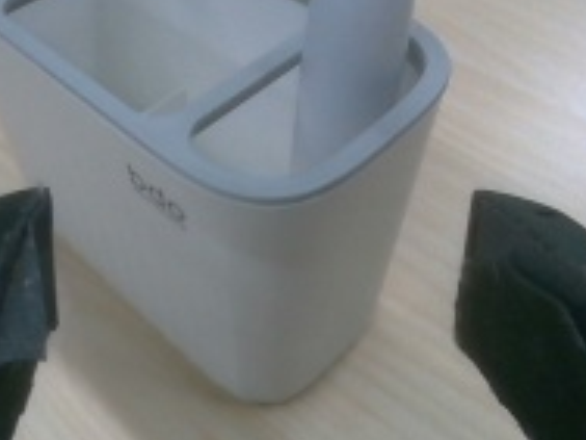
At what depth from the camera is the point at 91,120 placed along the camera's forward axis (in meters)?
0.158

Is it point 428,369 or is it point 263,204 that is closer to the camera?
point 263,204

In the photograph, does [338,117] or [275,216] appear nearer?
[275,216]

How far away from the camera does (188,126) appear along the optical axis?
14.9cm

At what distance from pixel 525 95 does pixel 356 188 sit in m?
0.207

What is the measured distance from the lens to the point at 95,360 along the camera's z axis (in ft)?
0.767

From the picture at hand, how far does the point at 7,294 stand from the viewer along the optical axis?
3.03 inches

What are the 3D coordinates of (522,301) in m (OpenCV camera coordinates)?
(0.028, 0.010, 0.089)

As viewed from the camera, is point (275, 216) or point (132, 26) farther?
point (132, 26)

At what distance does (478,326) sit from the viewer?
0.326 feet

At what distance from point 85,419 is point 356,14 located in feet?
0.517

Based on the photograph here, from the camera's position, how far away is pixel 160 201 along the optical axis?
15.9 cm

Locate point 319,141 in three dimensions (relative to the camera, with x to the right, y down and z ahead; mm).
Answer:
(6, -19, 169)

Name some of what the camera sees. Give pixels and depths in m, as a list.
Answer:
- holder (191, 188): 0.143 m

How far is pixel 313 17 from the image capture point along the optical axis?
150 millimetres

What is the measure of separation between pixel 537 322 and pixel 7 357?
6.2cm

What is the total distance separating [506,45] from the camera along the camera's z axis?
0.351m
